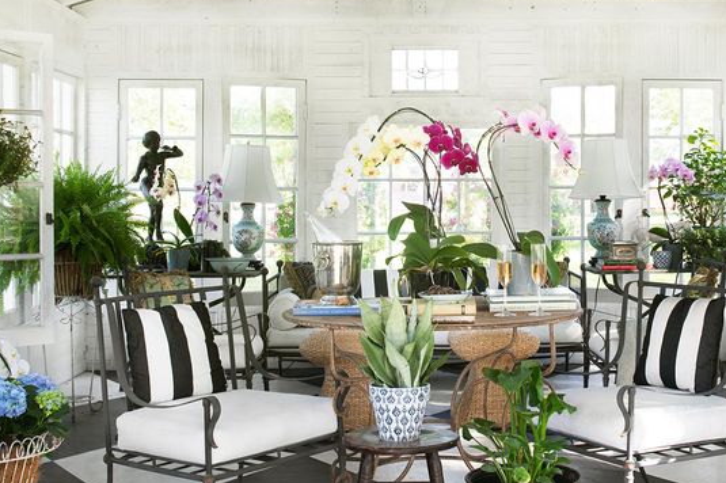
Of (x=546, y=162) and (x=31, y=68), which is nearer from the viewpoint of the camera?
(x=31, y=68)

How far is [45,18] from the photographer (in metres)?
7.41

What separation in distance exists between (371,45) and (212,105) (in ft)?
4.57

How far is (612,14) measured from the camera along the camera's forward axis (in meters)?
7.99

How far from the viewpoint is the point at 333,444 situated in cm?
391

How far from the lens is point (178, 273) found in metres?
6.72

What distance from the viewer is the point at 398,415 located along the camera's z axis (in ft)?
10.5

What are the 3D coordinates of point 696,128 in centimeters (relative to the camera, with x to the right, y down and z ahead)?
(276, -93, 794)

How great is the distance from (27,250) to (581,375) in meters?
3.74

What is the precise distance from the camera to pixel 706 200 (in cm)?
705

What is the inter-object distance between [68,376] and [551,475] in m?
4.76

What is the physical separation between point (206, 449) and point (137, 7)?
5445 millimetres

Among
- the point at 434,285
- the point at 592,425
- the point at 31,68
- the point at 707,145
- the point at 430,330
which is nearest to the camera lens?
the point at 430,330

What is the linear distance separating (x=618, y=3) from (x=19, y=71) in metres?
4.63

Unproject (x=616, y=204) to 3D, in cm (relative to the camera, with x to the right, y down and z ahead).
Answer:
(210, -31, 803)

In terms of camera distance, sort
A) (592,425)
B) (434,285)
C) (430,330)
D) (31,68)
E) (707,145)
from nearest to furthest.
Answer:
(430,330), (592,425), (434,285), (31,68), (707,145)

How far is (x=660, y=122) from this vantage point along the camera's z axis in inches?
315

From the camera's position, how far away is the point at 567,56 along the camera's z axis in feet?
26.4

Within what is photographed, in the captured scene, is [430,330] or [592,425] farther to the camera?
[592,425]

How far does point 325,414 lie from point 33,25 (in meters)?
4.45

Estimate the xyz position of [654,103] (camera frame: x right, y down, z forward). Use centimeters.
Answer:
(242, -114, 801)

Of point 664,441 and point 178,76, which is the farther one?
point 178,76

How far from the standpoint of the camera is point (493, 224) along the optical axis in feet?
26.8
